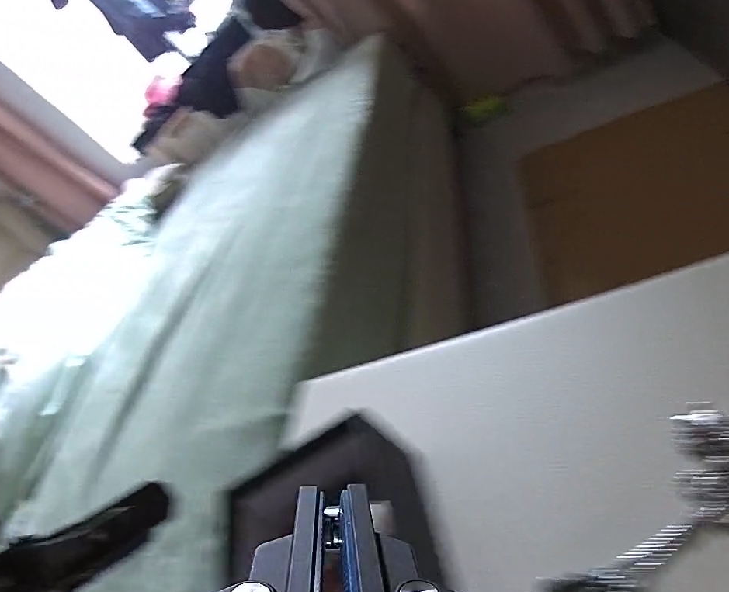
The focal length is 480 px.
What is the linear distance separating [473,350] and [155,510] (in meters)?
0.20

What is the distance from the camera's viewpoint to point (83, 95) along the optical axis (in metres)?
1.72

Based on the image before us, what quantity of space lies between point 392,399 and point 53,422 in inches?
33.60

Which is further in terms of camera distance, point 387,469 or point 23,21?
point 23,21

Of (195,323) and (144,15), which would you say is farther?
(144,15)

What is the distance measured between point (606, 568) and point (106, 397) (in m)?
0.78

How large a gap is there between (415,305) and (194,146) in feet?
4.67

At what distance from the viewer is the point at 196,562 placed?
303 mm

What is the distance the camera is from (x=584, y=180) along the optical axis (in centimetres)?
98.4

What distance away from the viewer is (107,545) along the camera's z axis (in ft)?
0.45

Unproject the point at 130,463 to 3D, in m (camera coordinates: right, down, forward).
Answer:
(-0.271, 0.187, 0.482)

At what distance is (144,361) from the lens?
682mm

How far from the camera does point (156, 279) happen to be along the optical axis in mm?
968

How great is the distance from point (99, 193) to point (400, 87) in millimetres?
1440

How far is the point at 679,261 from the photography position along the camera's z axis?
0.70 meters

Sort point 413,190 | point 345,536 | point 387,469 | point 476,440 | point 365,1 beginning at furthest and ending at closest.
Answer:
point 365,1 → point 413,190 → point 476,440 → point 387,469 → point 345,536

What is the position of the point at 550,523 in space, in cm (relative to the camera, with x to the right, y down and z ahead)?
(8.4, 9.6, 18.2)

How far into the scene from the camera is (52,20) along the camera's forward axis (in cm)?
154.5

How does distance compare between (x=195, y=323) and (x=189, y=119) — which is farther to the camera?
(x=189, y=119)

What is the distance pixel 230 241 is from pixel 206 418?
40.0 cm

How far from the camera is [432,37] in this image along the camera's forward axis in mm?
1304

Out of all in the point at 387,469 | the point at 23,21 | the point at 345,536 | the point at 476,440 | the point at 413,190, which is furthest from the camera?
the point at 23,21

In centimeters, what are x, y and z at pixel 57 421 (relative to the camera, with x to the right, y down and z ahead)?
(-63.2, 23.8, 81.8)
